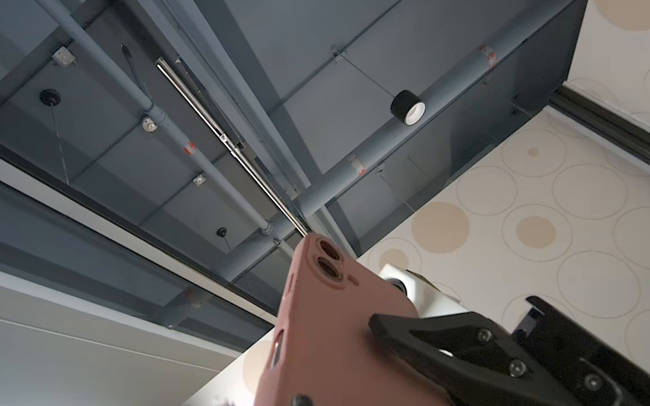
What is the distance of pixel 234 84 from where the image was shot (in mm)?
2065

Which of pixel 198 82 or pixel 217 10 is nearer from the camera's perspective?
pixel 198 82

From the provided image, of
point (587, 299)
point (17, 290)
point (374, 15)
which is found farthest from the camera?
point (374, 15)

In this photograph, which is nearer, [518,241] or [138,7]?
[518,241]

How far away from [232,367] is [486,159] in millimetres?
663

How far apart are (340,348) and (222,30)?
248.6 centimetres

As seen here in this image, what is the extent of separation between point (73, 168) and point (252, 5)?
1.53 meters

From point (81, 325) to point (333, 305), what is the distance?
2.43 meters

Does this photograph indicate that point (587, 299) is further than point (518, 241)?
No

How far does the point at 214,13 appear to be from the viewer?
7.206 ft

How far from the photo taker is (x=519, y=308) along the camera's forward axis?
2.271 ft

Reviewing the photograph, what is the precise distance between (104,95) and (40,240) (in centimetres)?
90.4

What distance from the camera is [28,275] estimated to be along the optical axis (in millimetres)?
1728

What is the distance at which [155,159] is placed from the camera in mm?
2598

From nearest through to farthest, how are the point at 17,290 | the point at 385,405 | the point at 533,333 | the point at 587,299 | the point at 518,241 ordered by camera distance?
the point at 385,405 → the point at 533,333 → the point at 587,299 → the point at 518,241 → the point at 17,290

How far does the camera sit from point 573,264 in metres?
0.70

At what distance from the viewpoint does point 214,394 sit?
30.12 inches

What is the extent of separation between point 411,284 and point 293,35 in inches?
103.31

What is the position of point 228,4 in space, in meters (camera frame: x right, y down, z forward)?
(-0.595, -1.124, 2.217)

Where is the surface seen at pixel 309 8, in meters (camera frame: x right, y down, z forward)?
(-0.125, -1.227, 2.546)

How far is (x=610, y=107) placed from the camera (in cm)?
75.3

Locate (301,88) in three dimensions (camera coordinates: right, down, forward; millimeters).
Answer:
(-204, -828, 2924)

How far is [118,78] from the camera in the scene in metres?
1.45
